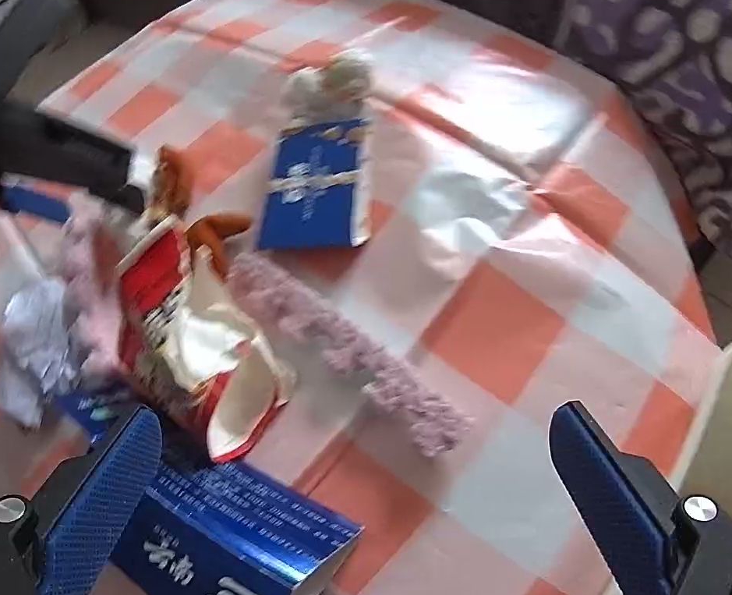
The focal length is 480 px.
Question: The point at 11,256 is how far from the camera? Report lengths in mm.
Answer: About 298 mm

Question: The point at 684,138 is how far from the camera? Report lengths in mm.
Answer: About 332 mm

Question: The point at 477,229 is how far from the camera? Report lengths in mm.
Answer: About 256 mm

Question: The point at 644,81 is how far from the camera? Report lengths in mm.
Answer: About 328 mm

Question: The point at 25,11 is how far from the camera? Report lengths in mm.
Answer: About 148 mm

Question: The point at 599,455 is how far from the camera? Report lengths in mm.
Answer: About 86 mm

